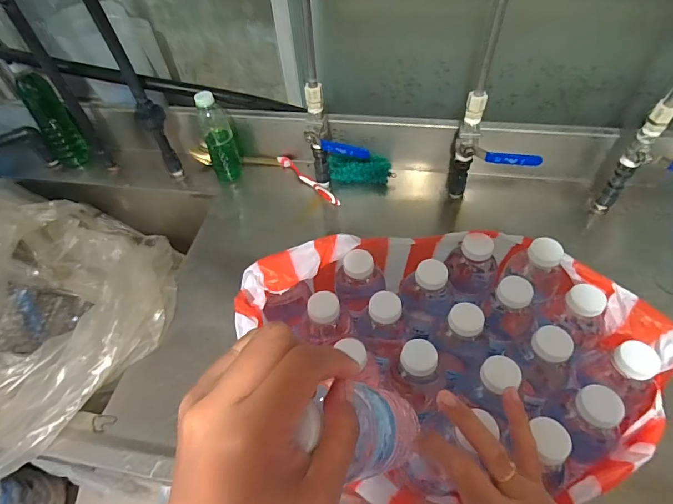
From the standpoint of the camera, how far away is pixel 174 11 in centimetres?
78.7

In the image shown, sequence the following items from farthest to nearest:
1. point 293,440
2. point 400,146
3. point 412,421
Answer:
1. point 400,146
2. point 412,421
3. point 293,440

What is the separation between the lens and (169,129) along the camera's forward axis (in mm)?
802

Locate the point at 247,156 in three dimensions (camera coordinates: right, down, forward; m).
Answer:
(-0.187, -0.201, 0.848)

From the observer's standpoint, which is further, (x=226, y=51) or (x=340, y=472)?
(x=226, y=51)

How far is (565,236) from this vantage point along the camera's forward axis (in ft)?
2.476

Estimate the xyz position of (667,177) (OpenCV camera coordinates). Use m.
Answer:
(0.600, -0.135, 0.728)

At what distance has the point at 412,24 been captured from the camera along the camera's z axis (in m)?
0.710

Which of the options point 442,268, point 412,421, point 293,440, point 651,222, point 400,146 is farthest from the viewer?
point 400,146

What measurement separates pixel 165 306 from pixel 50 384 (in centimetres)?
17.3

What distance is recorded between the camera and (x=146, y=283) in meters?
0.637

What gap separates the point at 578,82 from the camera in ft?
2.290

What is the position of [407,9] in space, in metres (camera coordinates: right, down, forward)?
(0.124, -0.423, 0.699)

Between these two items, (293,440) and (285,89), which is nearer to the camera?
(293,440)

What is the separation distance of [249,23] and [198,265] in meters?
0.480

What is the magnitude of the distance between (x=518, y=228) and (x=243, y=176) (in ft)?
1.814

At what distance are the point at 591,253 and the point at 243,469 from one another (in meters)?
0.781

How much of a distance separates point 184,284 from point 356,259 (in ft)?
1.253

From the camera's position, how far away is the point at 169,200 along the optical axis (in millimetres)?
888

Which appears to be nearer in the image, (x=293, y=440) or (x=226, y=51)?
(x=293, y=440)

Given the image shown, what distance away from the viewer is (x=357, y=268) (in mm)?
417

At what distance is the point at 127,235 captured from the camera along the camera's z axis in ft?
2.932

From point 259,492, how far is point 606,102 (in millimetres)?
828
